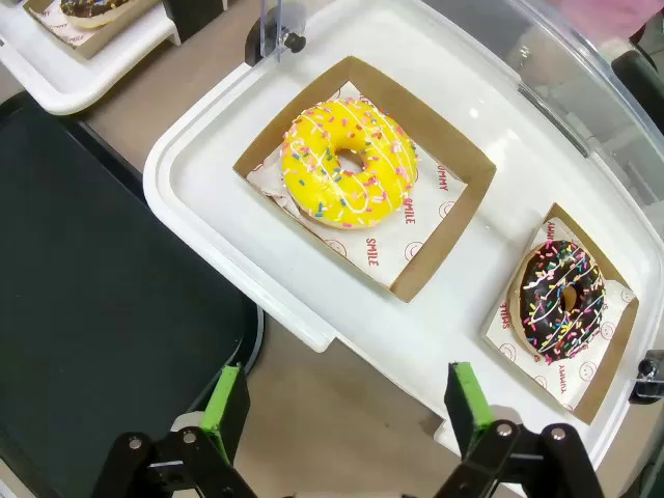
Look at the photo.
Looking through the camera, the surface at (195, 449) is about 9 cm away.
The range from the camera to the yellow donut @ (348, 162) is 25 cm.
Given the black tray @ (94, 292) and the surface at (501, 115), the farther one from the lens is the surface at (501, 115).
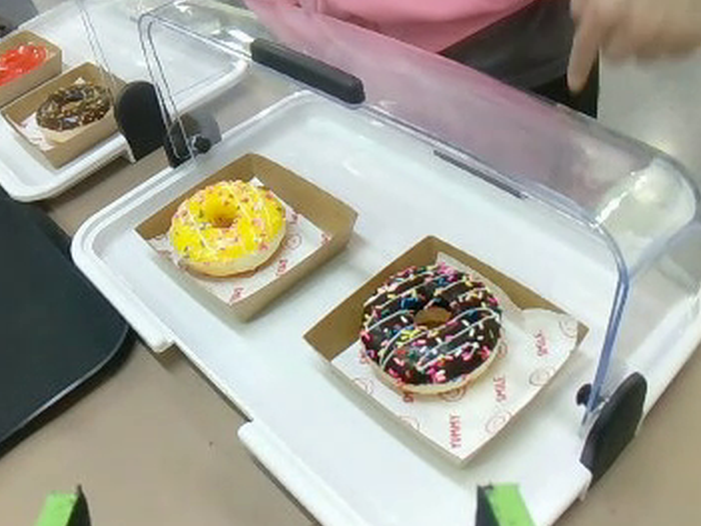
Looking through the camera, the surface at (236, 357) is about 50 cm away.
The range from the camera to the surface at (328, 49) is 44 cm.
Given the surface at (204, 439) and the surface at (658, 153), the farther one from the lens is the surface at (204, 439).
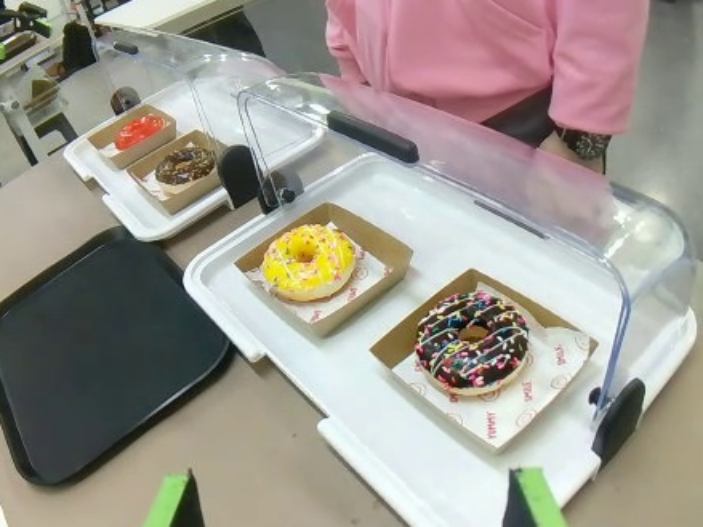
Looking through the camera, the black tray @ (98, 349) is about 59 cm away.
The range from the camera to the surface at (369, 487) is 41 cm.
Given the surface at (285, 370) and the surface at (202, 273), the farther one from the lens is the surface at (202, 273).
